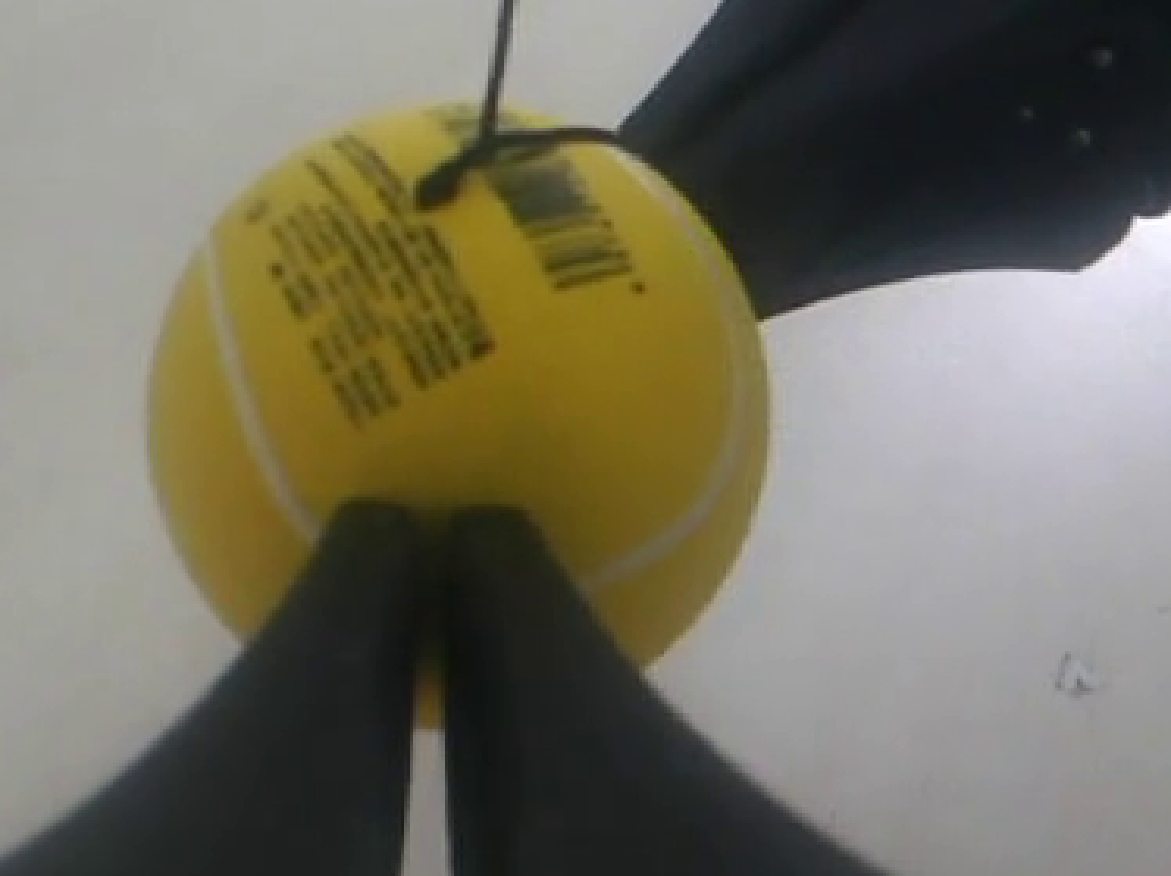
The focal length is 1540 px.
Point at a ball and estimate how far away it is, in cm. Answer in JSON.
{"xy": [536, 342], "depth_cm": 13.3}
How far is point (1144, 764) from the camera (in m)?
0.312
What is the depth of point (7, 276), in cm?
41.3
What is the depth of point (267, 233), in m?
0.143
